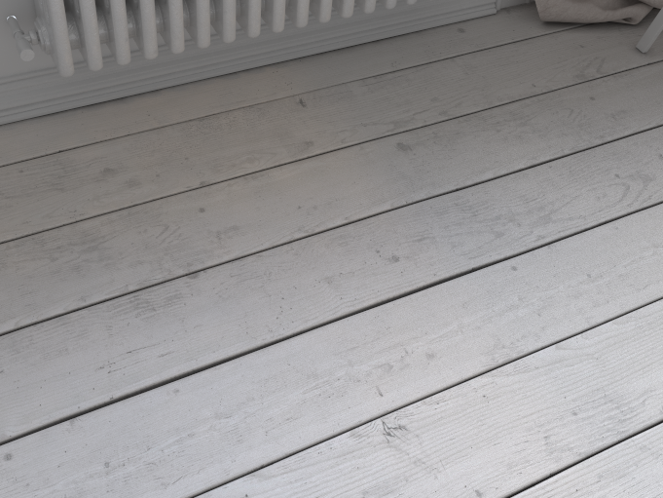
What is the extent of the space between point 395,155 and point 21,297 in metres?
0.68

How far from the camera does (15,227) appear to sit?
1.38 metres

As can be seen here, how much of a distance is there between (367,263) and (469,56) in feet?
2.11

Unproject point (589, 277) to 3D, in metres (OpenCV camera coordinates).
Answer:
(0.42, 0.05, 1.41)

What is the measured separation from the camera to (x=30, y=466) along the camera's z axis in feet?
3.66

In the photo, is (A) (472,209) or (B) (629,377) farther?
(A) (472,209)

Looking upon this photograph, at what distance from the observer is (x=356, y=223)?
1449 mm

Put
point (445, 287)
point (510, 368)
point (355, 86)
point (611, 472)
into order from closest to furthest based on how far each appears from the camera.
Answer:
point (611, 472) → point (510, 368) → point (445, 287) → point (355, 86)

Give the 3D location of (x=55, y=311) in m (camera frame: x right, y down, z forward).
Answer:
(-0.40, 0.09, 1.28)

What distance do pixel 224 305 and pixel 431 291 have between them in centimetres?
32

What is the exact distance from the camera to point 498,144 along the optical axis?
1619 millimetres

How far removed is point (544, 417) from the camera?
1.23 m

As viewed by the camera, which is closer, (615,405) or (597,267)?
(615,405)

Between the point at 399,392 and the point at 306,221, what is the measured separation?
352 millimetres

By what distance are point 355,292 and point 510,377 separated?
0.27 m

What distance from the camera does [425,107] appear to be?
1.68m

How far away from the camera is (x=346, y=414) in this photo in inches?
47.4

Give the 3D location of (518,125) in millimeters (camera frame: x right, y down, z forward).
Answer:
(364, -241, 1665)

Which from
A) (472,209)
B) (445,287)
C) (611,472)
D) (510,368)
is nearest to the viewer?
(611,472)

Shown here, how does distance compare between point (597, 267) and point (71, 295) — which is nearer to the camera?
point (71, 295)

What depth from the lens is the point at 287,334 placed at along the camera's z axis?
1285 millimetres

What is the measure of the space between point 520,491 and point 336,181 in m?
0.62

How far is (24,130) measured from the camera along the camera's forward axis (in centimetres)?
154
